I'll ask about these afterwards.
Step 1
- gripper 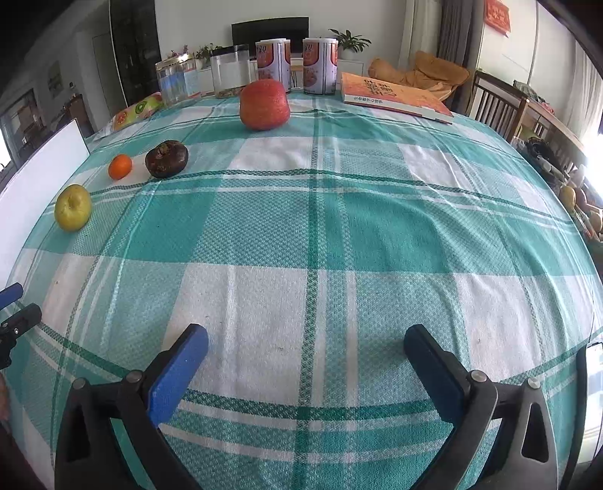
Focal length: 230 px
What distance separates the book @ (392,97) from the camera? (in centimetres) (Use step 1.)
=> About 30.5 centimeters.
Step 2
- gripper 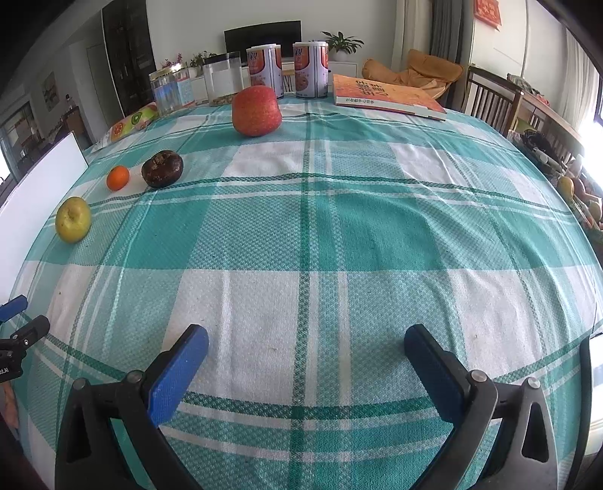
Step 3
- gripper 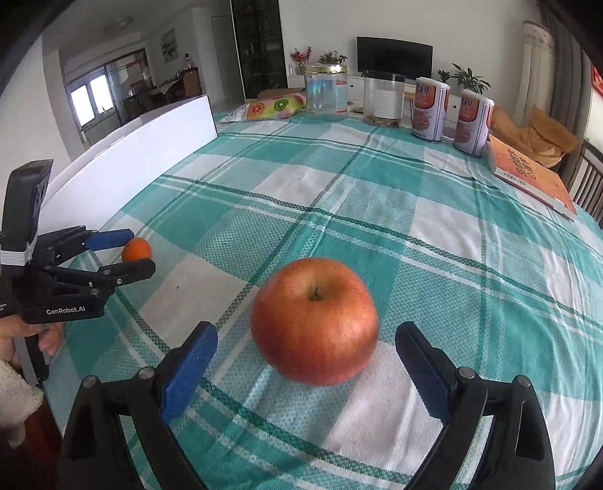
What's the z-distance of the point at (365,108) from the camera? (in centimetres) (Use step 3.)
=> About 39.0 centimeters.
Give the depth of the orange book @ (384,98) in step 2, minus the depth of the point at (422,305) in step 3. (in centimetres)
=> 15.7 centimeters.
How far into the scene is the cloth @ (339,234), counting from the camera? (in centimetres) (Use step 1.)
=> About 14.9 centimeters.
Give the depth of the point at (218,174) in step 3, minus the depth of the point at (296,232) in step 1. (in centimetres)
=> 14.7 centimeters.
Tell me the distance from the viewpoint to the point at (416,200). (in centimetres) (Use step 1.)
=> About 17.0 centimeters.
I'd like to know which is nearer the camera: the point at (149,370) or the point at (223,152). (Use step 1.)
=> The point at (149,370).
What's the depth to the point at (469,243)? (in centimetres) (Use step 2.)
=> About 14.4 centimeters.
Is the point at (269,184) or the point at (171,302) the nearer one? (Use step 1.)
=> The point at (171,302).
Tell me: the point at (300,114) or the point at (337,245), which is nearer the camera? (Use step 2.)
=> The point at (337,245).
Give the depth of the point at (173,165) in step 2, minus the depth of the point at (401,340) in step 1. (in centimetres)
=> 8.4 centimeters.
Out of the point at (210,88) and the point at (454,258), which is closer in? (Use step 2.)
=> The point at (454,258).
